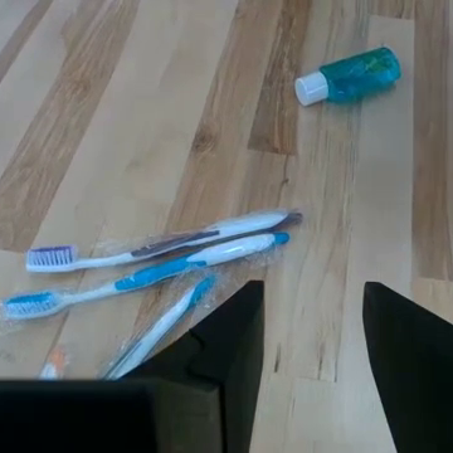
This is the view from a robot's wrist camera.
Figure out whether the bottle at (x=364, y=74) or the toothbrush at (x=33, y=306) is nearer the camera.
The toothbrush
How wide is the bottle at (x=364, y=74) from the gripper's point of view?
About 34 millimetres
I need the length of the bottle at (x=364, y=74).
About 92 millimetres
